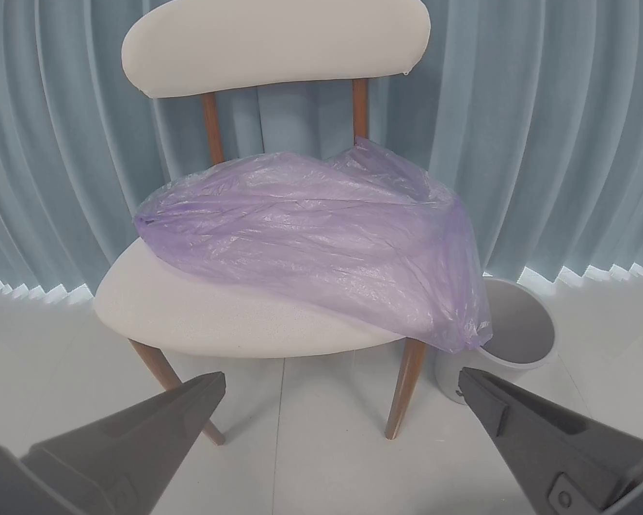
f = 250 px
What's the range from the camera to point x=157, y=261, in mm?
237
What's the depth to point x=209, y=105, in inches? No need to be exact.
17
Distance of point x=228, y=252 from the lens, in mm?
221
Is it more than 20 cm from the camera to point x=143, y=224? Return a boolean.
true
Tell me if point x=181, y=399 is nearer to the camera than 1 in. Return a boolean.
false
